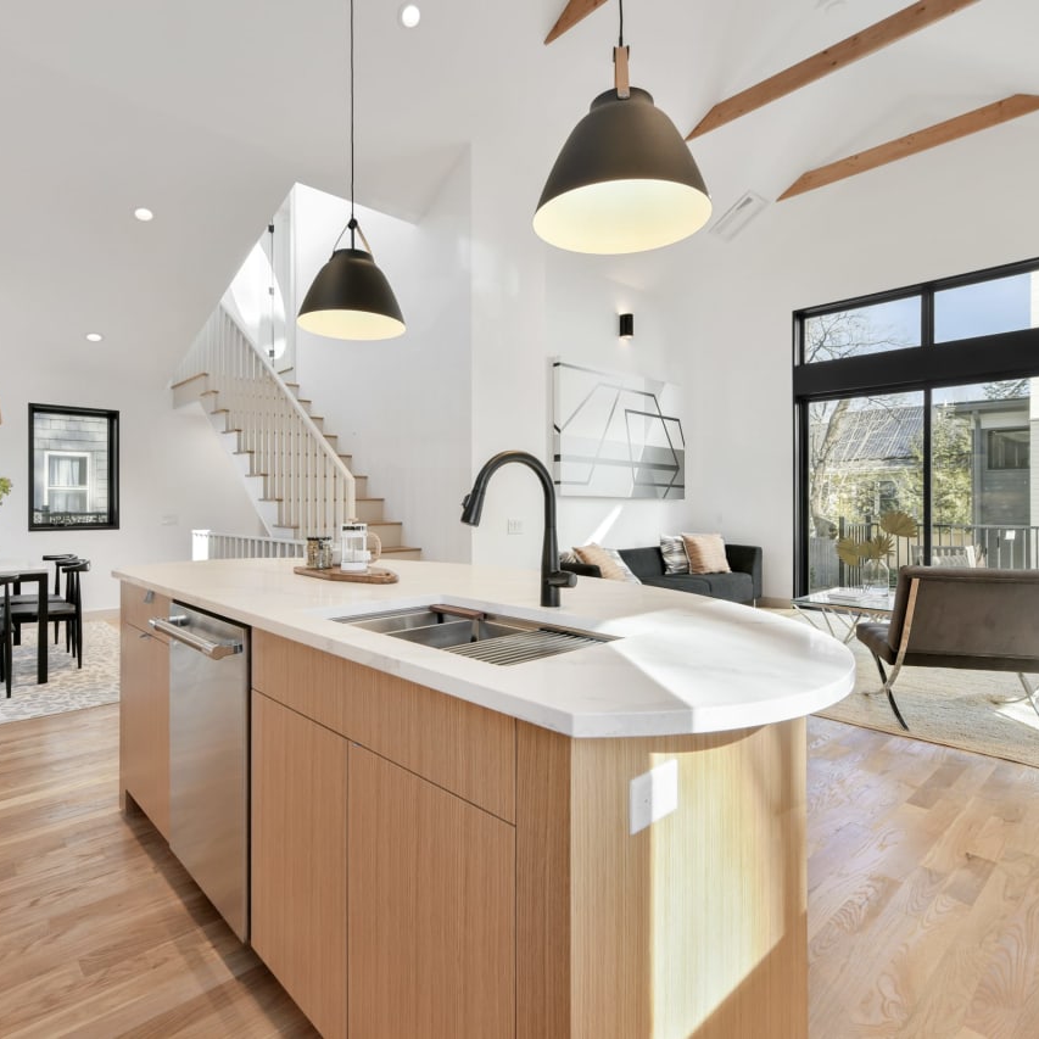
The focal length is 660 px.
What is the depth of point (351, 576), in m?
2.146
